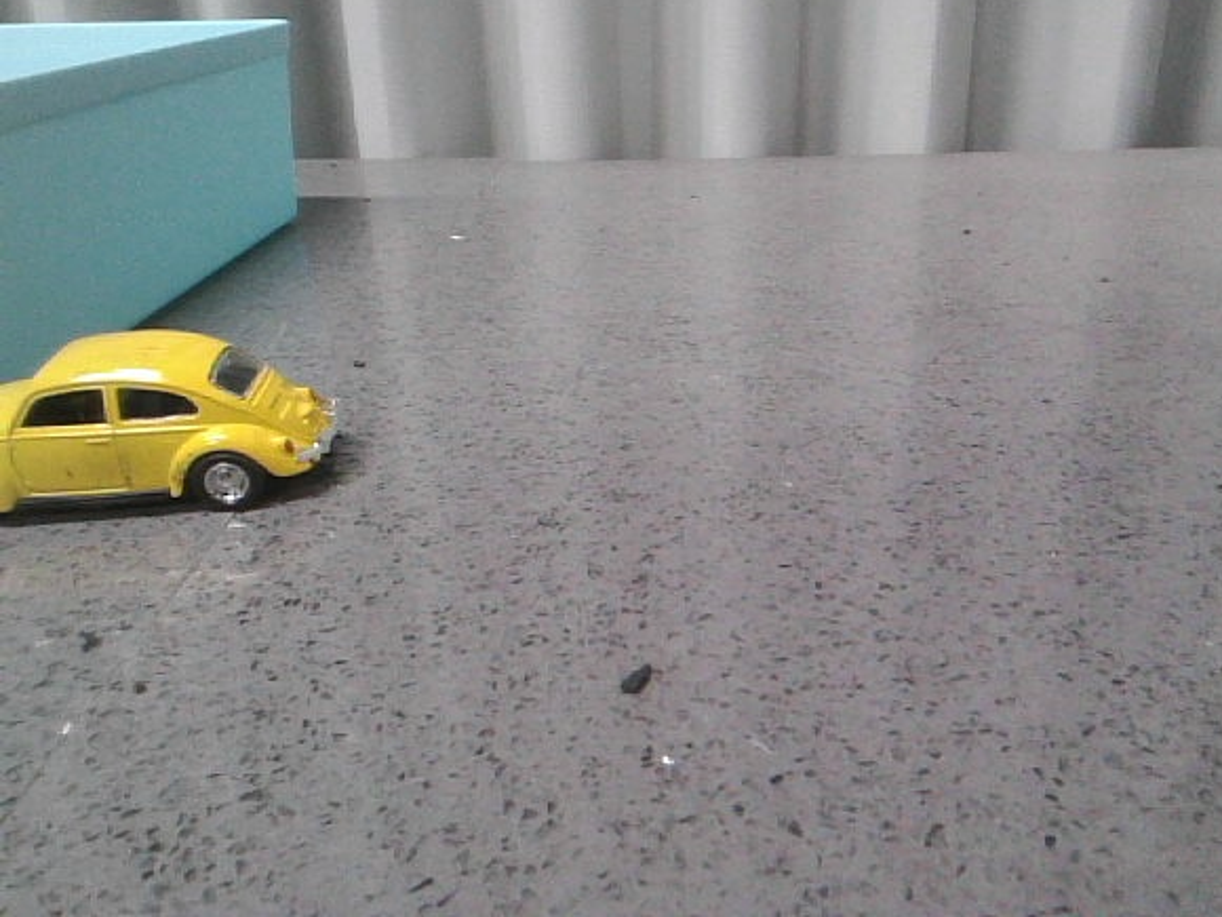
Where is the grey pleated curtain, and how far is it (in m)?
(418, 30), 0.718 m
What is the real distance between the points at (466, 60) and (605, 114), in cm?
11.6
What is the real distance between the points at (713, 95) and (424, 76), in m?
0.204
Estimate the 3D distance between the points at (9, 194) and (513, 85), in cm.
46.1
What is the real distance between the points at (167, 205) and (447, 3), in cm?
37.6
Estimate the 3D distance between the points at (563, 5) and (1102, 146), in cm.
37.8
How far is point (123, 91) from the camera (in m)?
0.386
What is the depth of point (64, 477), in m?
0.268
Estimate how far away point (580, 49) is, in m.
0.703
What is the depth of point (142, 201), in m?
0.405
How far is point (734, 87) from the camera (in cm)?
70.0
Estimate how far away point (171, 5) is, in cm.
77.7
